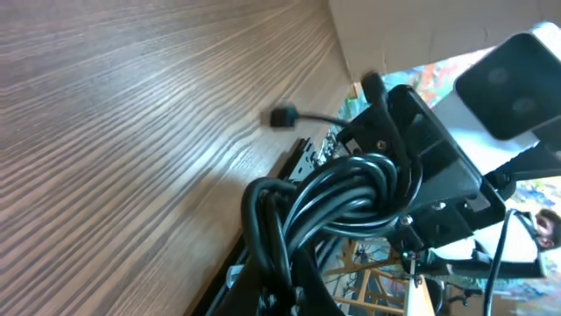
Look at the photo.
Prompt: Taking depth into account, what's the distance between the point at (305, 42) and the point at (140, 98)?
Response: roughly 41.5cm

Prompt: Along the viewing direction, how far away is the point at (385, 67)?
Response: roughly 78.2cm

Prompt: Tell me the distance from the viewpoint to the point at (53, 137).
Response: roughly 22.2cm

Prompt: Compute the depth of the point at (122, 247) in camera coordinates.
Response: roughly 26.0cm

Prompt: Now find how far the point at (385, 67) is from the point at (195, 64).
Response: roughly 60.1cm

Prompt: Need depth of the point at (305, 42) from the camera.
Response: roughly 60.2cm

